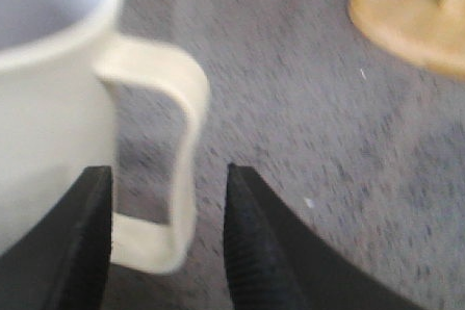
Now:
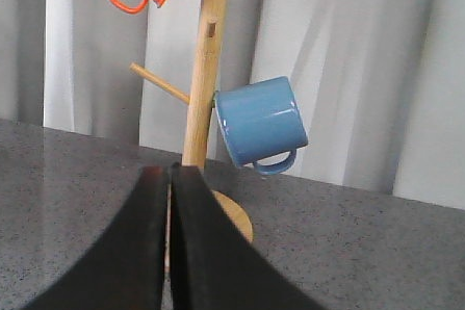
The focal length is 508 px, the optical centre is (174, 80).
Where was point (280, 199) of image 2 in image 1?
out of view
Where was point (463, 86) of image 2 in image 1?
out of view
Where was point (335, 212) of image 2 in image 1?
out of view
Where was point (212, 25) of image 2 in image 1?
out of view
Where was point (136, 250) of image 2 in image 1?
on the gripper
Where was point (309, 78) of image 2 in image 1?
out of view
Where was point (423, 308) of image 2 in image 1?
out of view
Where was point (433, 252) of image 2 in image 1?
out of view
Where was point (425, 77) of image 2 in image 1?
out of view
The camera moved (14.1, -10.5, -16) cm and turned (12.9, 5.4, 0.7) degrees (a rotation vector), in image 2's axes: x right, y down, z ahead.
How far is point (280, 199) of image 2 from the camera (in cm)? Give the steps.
Same point in image 1: out of view, so can't triangulate
Depth by eye ≈ 56.7 cm
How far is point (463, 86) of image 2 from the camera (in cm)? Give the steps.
Same point in image 1: out of view, so can't triangulate
Depth by eye ≈ 53.3 cm
